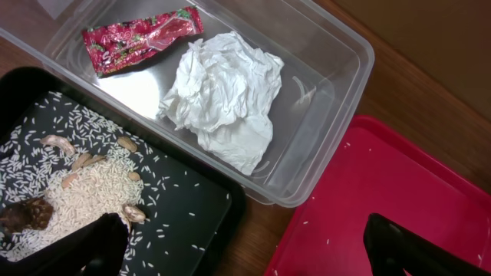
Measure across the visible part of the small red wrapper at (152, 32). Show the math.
Real size ≈ 13.4 cm
Endpoints: (89, 54), (199, 17)
Size in pixels = √((199 − 89)² + (54 − 17)²) = 116 px
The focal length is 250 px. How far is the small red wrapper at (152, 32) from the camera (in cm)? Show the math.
Depth = focal length × real size / size in pixels = 250 × 13.4 / 116 = 28.9 cm
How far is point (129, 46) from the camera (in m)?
0.289
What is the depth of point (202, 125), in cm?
27.2
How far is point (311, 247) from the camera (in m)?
0.306
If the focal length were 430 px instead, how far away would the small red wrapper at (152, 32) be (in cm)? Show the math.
Depth = focal length × real size / size in pixels = 430 × 13.4 / 116 = 49.7 cm
